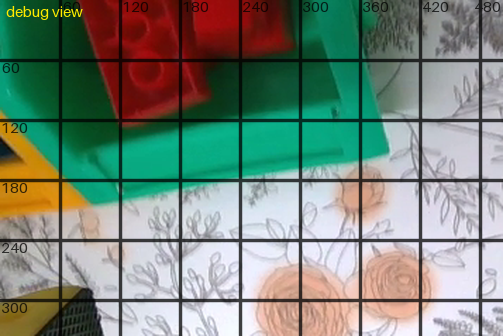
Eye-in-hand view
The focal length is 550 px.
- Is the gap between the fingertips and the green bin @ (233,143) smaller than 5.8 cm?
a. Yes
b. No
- b
